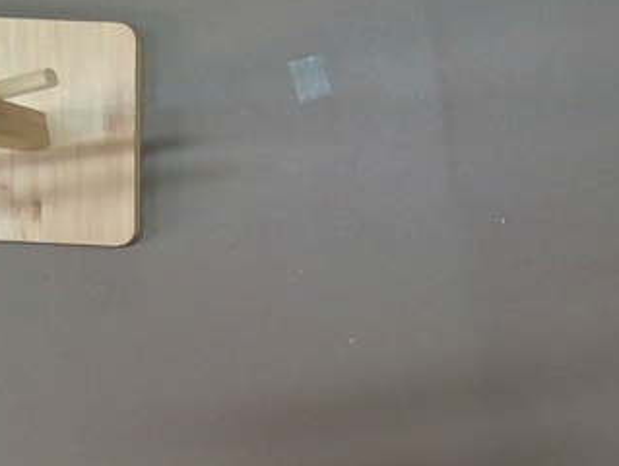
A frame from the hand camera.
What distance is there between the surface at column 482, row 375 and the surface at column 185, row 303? ~233 mm
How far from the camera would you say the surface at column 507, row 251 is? ~552 mm
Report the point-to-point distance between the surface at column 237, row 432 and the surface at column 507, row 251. ~250 mm
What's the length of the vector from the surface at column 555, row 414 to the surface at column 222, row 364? ~260 mm
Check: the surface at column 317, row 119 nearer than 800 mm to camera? yes
